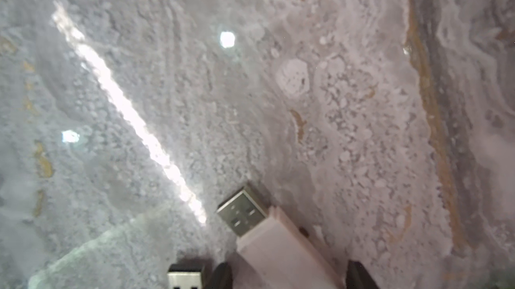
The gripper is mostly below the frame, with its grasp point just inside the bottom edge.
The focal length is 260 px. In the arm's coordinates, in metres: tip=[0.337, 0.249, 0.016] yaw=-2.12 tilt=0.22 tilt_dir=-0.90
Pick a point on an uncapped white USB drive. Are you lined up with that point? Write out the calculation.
Uncapped white USB drive: at (277, 247)
Spot straight below the gripper: (288, 278)
Offset right in the image ≈ -0.004 m
Offset up in the image ≈ 0.016 m
Image right, in the arm's axes = (cos(yaw), sin(yaw)) = (cos(-2.12), sin(-2.12)) = (-0.522, -0.853)
Image up, in the arm's axes = (-sin(yaw), cos(yaw)) = (0.853, -0.522)
Move = offset right × image right + offset up × image up = -0.004 × (-0.522, -0.853) + 0.016 × (0.853, -0.522) = (0.016, -0.005) m
New position = tip + move = (0.337, 0.249) + (0.016, -0.005) = (0.353, 0.244) m
Distance to move = √(0.016² + (-0.005)²) = 0.017 m
Lined up (within 0.02 m)? 0.017 < 0.02, so yes
